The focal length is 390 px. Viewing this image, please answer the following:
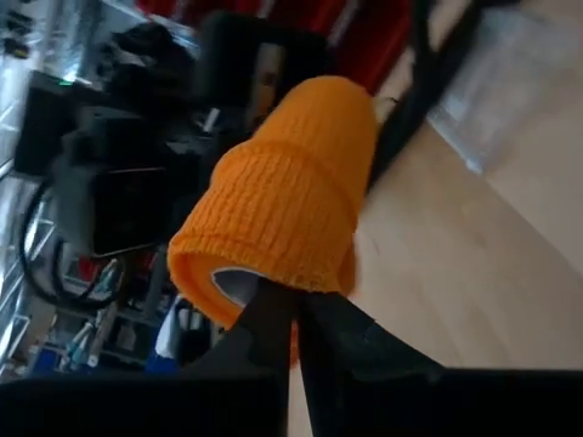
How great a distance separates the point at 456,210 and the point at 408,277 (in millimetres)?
100

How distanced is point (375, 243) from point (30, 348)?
590.9cm

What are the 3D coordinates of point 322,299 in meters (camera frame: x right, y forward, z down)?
(0.007, 0.087, 0.018)

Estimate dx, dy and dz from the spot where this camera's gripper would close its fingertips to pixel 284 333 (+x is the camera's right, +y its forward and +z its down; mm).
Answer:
(-2, -40, 0)

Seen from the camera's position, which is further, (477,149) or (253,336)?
(477,149)

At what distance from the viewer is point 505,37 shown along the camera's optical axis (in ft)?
1.680

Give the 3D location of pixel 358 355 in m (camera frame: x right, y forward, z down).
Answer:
(0.011, 0.064, 0.022)

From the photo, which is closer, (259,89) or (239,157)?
(239,157)

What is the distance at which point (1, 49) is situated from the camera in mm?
3614

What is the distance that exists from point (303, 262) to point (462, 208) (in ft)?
1.381

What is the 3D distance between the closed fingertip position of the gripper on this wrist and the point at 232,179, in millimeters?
37

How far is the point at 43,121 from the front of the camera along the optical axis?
0.660ft

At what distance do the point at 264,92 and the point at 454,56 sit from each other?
485mm

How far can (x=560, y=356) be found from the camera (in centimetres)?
32.4

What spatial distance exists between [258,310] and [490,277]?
0.387m

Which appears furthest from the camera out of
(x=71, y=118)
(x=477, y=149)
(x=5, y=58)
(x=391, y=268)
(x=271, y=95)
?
(x=5, y=58)

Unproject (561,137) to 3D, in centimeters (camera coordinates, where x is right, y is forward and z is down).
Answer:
(25.7, 39.5, -7.7)

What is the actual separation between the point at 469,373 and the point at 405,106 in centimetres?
63.3

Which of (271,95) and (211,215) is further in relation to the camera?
(271,95)

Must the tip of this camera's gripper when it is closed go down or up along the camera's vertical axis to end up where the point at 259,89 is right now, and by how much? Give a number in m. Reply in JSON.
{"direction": "up", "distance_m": 0.081}

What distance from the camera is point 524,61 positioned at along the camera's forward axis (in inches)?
18.60

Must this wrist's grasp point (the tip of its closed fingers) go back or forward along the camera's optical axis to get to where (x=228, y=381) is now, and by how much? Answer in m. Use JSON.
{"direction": "back", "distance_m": 0.075}

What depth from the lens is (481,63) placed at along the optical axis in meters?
0.532

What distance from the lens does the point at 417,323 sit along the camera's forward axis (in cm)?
46.8

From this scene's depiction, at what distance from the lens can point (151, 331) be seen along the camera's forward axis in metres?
3.541

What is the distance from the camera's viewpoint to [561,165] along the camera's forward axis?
38.4cm

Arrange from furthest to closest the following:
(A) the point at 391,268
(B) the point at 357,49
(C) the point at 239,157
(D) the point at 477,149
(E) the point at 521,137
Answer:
(B) the point at 357,49, (A) the point at 391,268, (D) the point at 477,149, (E) the point at 521,137, (C) the point at 239,157
